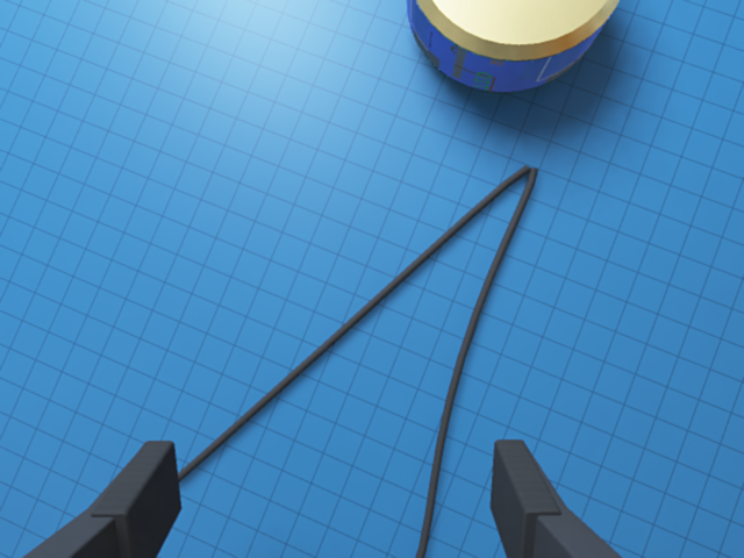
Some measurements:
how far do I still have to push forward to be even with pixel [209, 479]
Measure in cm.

5.9 cm

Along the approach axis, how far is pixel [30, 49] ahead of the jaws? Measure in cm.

13.0 cm

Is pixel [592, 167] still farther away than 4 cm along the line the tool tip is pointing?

Yep

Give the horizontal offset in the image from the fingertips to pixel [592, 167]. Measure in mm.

Right 105 mm

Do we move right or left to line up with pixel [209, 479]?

Left

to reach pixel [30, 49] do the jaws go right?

Nope

